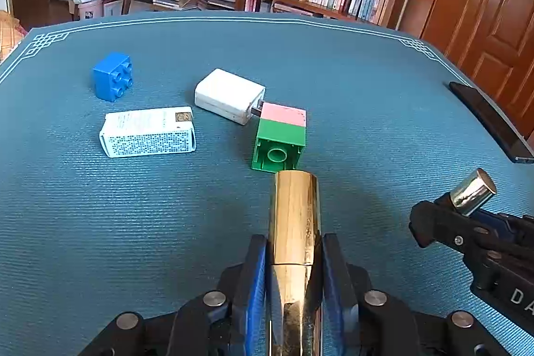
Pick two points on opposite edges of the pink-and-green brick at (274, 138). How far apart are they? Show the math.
Real span ≈ 3.2 cm
Edges: (256, 135), (305, 144)
Span in the image = sqrt((305 - 256)^2 + (144 - 135)^2) = 50 px
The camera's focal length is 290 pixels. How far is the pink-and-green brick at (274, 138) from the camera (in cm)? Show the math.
Depth = focal length * real span / span in the image = 290 * 3.2 / 50 = 18.6 cm
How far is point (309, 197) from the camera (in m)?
0.120
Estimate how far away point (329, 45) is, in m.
0.387
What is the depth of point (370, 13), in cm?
113.7
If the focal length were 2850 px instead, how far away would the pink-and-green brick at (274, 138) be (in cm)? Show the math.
Depth = focal length * real span / span in the image = 2850 * 3.2 / 50 = 182.4 cm
